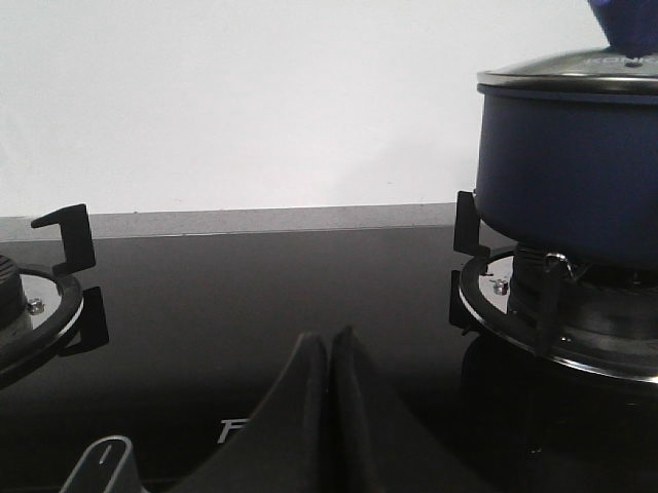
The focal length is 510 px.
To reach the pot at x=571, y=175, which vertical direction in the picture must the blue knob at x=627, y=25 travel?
Down
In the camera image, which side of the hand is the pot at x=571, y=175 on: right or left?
Right
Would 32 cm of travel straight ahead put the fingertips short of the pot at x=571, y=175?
Nope
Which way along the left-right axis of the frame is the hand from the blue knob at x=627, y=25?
Left
